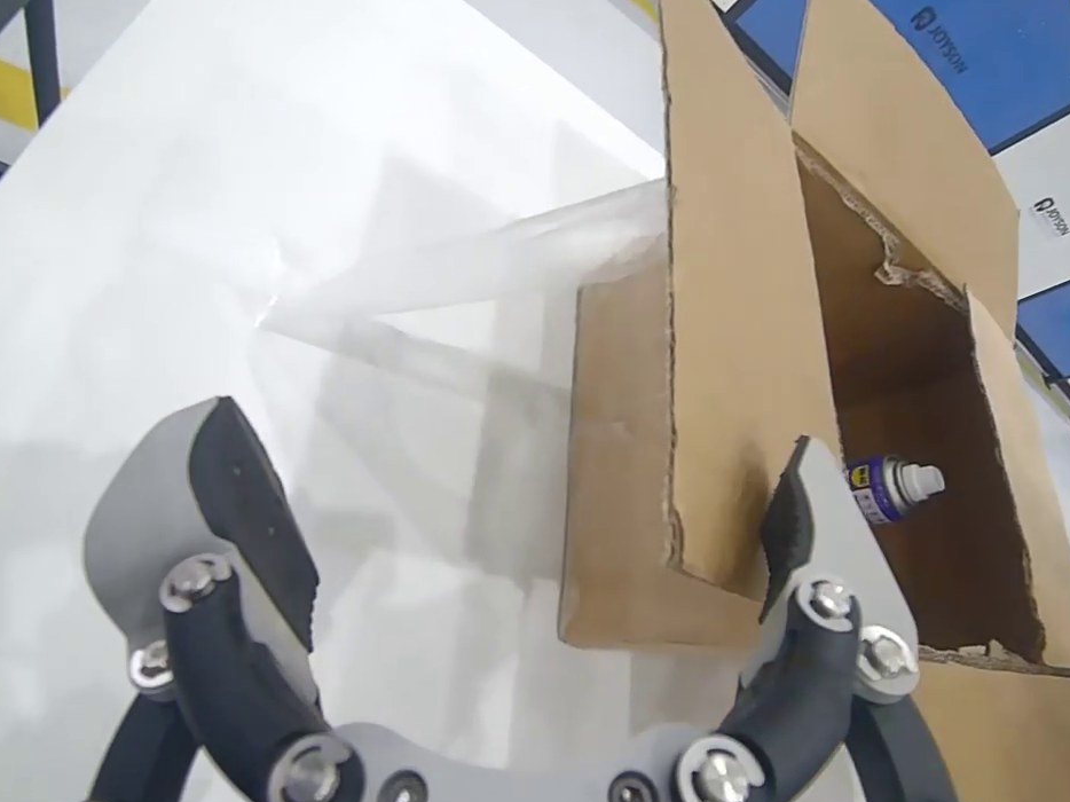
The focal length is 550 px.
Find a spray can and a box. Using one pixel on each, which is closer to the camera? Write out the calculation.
Spray can: at (890, 486), depth ~ 34.1 cm
Box: at (844, 351), depth ~ 41.7 cm
Compare the depths: 34.1 < 41.7
Answer: spray can
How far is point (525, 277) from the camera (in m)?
0.360
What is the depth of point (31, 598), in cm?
17.8
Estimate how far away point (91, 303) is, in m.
0.214
